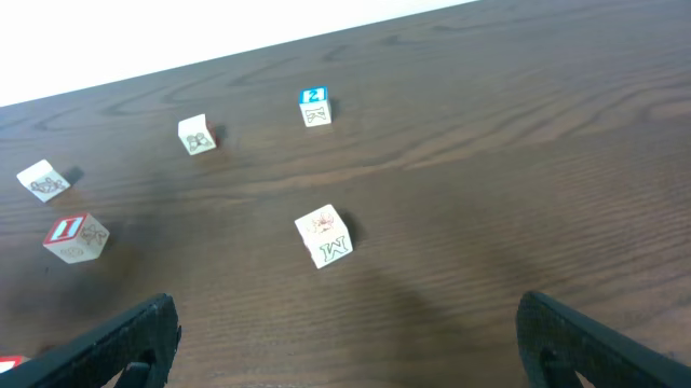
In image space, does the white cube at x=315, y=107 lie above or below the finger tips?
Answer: Above
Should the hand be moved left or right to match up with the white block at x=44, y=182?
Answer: Left
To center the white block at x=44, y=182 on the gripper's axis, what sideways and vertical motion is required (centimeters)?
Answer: 32.1 centimeters to the left; 7.4 centimeters down
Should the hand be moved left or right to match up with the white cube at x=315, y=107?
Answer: Left
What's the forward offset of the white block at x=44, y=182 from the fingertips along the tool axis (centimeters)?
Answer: 26.9 centimeters
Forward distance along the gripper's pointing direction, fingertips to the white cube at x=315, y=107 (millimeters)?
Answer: 304 millimeters
